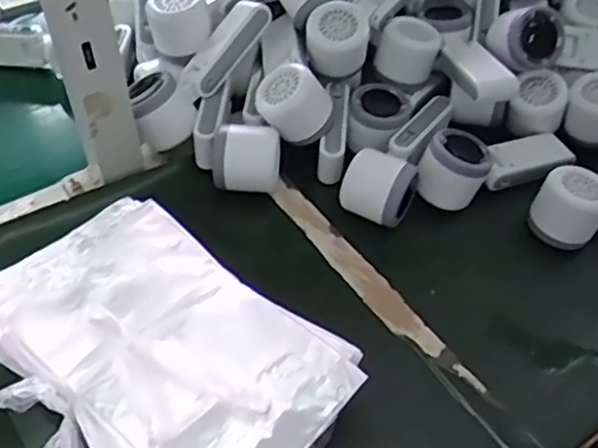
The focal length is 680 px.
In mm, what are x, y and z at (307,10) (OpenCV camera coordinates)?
(8, -203, 650)

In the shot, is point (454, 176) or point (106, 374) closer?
point (106, 374)

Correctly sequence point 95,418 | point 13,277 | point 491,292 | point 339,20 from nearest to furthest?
1. point 95,418
2. point 13,277
3. point 491,292
4. point 339,20

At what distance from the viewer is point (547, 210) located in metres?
0.58

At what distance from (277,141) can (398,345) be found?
0.689 ft

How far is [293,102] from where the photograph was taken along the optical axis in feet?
2.00

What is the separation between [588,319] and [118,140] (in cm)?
42.7

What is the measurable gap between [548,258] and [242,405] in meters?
0.32

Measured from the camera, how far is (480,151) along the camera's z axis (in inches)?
23.78

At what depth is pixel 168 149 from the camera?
652 mm

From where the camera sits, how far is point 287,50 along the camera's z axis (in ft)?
2.12

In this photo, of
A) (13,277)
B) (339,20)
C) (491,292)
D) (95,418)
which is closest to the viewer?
(95,418)

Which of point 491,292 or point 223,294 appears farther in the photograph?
point 491,292

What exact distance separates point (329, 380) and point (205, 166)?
25.3cm

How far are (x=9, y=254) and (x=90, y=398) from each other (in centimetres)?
18.8

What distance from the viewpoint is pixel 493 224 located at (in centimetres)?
61.7

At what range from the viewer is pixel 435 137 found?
24.16 inches

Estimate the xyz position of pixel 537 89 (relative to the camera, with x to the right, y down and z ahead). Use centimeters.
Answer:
(23.2, -13.0, 65.5)

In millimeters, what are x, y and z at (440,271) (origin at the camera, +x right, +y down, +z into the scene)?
(121, 41, 579)

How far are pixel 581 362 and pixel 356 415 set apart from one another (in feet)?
0.60

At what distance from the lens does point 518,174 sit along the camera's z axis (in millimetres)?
628

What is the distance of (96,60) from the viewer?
0.53m

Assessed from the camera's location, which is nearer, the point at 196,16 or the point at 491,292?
the point at 491,292
